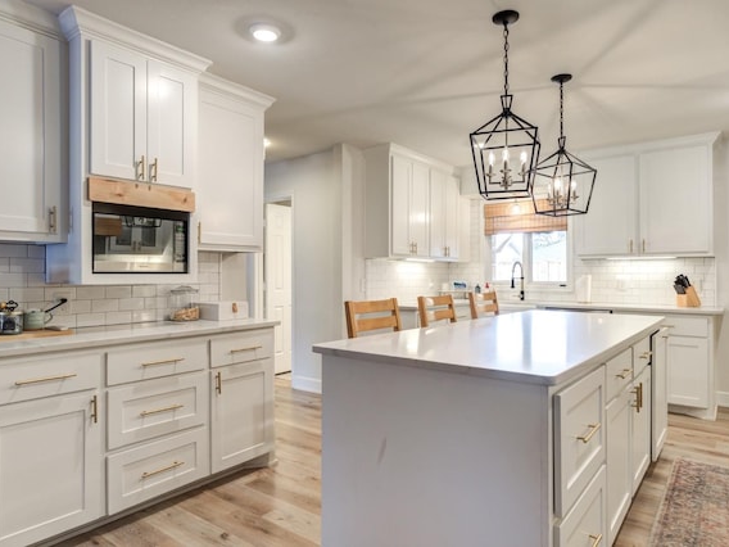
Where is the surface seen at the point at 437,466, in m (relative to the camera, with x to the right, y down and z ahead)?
(0.23, 0.60, 1.52)

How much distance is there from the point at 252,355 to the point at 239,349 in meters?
0.11

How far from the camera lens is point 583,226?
4.85m

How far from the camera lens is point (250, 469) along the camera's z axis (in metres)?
3.05

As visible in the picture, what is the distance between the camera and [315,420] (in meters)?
4.02

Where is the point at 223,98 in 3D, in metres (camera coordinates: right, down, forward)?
(-0.91, -1.13, 3.17)

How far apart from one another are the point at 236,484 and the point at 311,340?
2175 millimetres

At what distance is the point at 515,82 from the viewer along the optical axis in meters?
3.17

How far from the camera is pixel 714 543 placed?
2169 mm

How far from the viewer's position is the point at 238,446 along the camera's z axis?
289cm

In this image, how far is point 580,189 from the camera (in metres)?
4.87

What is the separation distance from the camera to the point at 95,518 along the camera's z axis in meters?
2.26

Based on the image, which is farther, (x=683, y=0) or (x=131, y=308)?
(x=131, y=308)

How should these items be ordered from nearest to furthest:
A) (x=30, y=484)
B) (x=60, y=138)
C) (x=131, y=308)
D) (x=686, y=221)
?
(x=30, y=484)
(x=60, y=138)
(x=131, y=308)
(x=686, y=221)

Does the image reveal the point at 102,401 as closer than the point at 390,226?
Yes

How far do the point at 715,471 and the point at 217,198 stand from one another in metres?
3.52

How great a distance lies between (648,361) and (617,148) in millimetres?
2759

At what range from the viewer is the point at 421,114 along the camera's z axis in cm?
386

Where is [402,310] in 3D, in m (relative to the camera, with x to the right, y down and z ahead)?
(0.37, 0.36, 4.75)

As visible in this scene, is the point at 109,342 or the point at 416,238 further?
the point at 416,238

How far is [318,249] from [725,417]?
12.8 ft

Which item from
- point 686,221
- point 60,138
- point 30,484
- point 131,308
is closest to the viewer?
point 30,484

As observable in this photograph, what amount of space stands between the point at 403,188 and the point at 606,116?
189 cm
